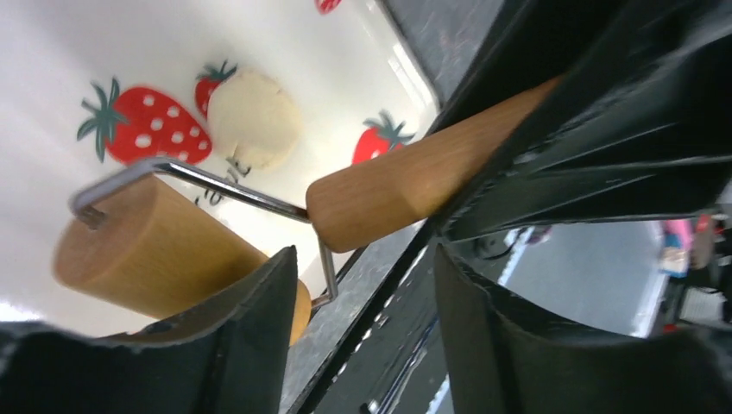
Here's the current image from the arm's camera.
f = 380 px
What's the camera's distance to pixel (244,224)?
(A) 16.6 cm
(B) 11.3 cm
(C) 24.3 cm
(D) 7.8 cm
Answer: (C)
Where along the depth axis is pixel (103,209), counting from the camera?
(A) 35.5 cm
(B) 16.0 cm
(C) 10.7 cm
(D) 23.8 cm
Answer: (C)
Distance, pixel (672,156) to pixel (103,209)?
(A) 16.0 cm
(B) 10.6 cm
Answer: (A)
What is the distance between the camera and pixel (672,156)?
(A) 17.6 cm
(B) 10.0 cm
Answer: (B)
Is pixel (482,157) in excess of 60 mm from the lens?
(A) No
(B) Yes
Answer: (B)
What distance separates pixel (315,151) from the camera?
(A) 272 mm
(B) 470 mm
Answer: (A)
